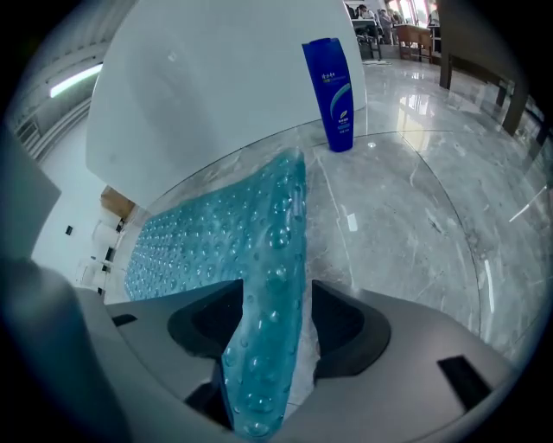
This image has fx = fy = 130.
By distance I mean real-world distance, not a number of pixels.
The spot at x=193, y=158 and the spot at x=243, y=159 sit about 9.3 inches from each other.
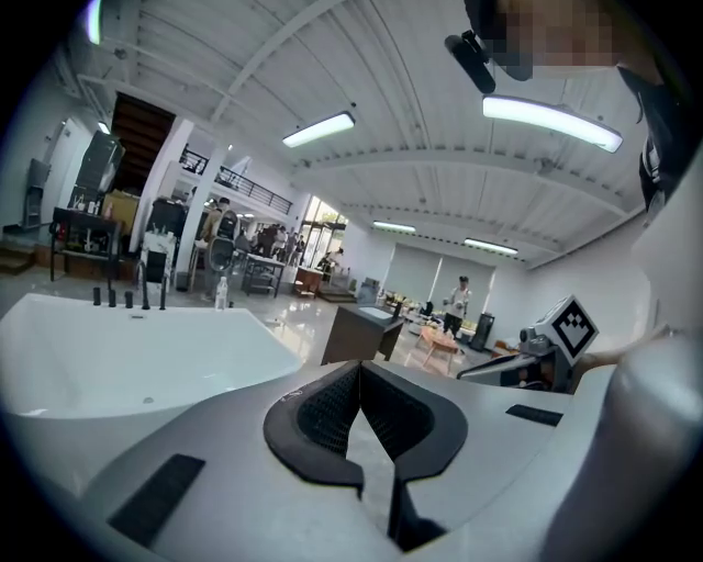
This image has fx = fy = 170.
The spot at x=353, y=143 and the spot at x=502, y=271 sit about 197.9 inches from each other.
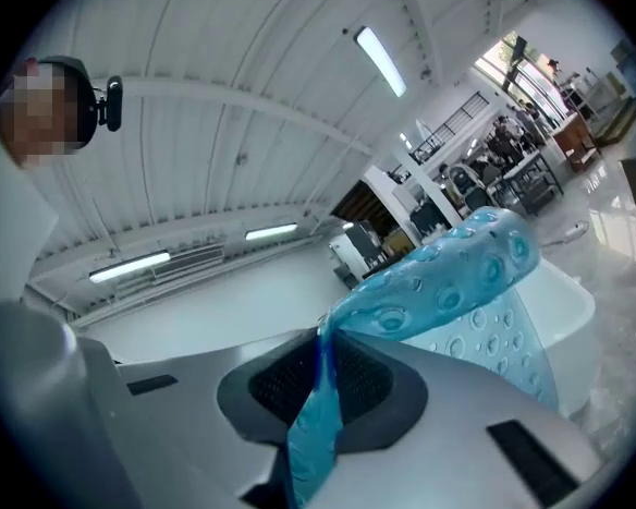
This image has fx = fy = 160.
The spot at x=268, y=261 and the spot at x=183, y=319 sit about 90.5 inches from each other.
